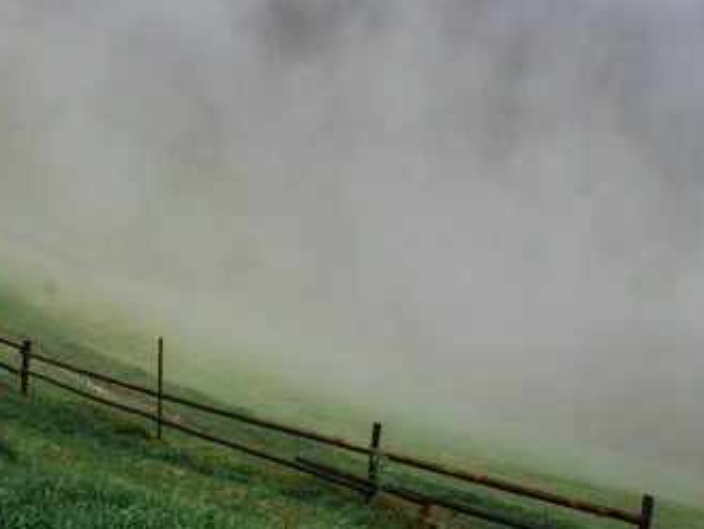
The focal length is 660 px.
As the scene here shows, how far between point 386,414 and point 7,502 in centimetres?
3437

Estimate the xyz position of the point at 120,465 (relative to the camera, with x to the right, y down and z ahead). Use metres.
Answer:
(-4.85, 4.20, 13.41)

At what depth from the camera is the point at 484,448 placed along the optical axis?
36467 millimetres

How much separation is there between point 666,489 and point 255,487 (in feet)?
105

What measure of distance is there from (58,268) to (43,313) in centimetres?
1734

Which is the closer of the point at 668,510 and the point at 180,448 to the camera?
the point at 180,448

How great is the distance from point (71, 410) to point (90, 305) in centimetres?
2966

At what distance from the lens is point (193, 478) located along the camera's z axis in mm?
13933

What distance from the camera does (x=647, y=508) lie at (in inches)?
538

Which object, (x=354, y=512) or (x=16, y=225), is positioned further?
(x=16, y=225)

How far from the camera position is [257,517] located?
36.4 feet

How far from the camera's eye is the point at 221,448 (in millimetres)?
18338

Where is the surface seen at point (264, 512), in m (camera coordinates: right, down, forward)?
(-1.66, 4.47, 12.13)

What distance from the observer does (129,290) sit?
5545cm

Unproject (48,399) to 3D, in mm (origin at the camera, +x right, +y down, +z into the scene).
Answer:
(-8527, 3807, 17566)

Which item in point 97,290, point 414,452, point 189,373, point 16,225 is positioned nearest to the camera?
point 414,452

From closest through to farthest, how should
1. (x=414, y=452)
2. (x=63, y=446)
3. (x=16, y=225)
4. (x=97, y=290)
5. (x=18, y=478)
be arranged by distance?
(x=18, y=478)
(x=63, y=446)
(x=414, y=452)
(x=97, y=290)
(x=16, y=225)

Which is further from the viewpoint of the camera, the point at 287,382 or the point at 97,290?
the point at 97,290

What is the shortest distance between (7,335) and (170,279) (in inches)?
1519

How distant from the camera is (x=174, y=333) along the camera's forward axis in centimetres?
4550

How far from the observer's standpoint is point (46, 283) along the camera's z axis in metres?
45.8

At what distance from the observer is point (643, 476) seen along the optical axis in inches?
1641

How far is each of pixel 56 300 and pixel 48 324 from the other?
6.68 meters
